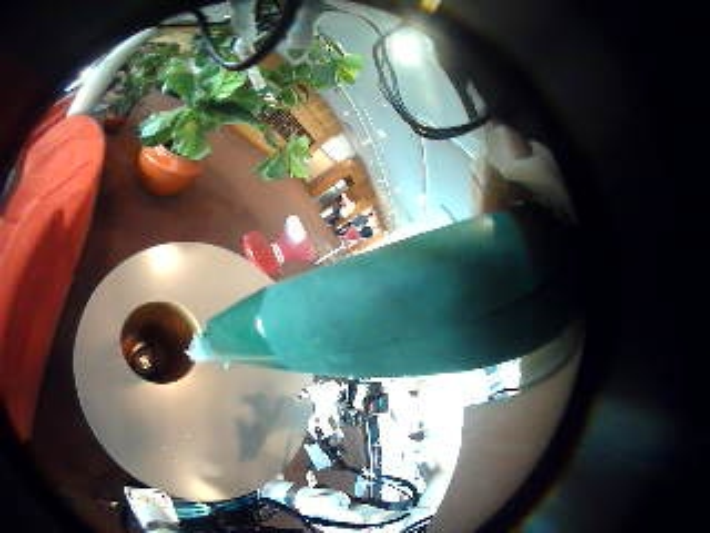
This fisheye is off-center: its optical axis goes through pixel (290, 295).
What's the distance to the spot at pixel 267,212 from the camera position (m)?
3.04m.

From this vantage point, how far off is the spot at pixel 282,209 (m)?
3.74m.

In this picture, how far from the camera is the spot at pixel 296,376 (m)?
0.68m.

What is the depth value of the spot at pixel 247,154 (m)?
3.88m.

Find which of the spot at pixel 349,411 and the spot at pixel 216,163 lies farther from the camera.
The spot at pixel 216,163.

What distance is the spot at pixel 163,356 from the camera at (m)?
0.32m.

